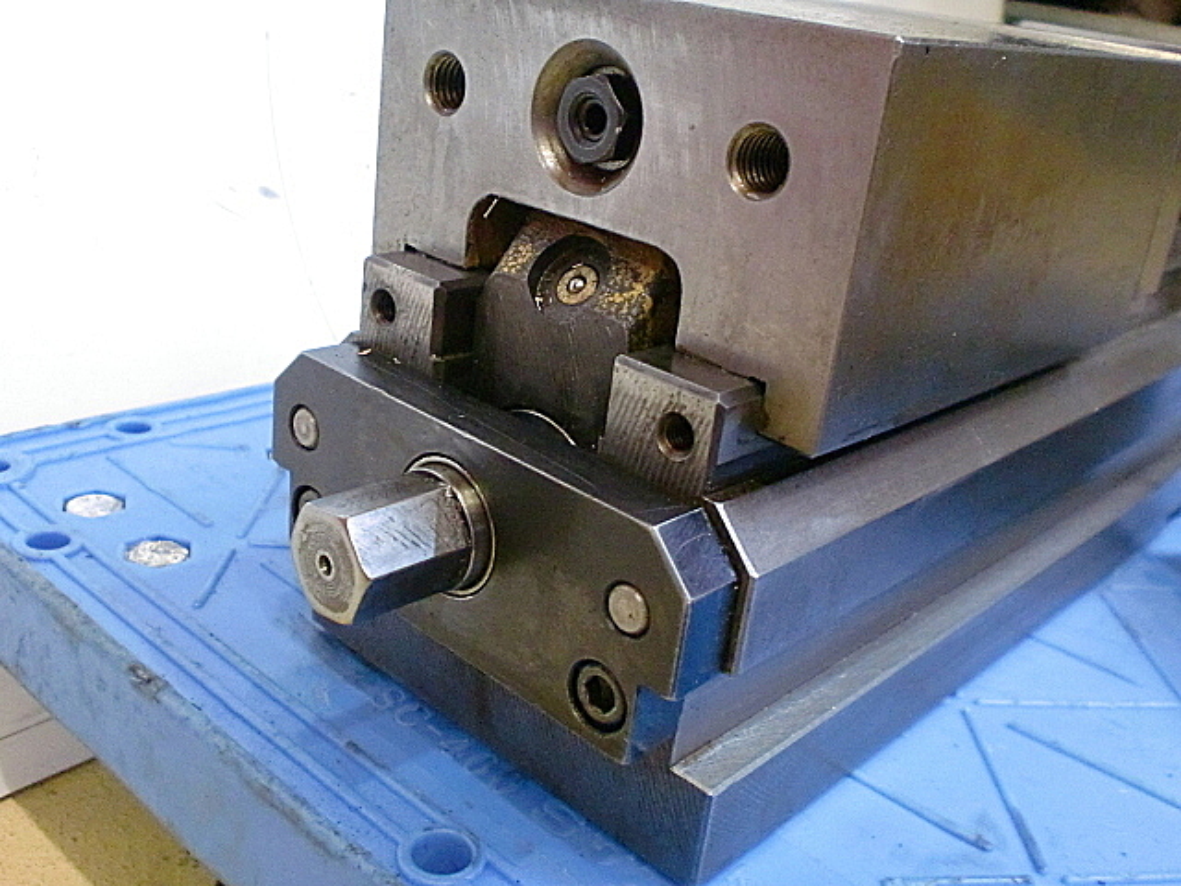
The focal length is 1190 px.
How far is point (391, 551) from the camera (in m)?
0.198
